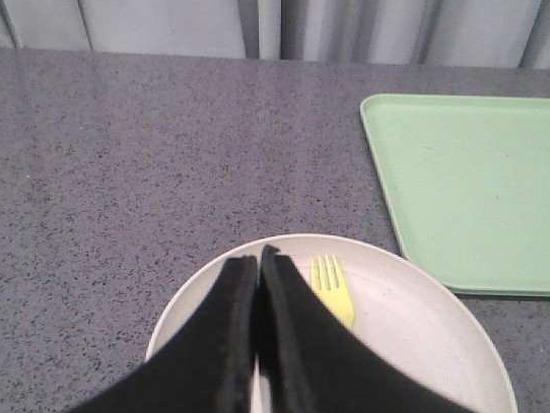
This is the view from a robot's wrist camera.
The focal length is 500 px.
pixel x=221, y=11 observed depth:
58cm
pixel x=137, y=82 camera depth:
56cm
pixel x=137, y=82–pixel x=12, y=201 distance:
22cm
pixel x=177, y=220 camera depth:
40cm
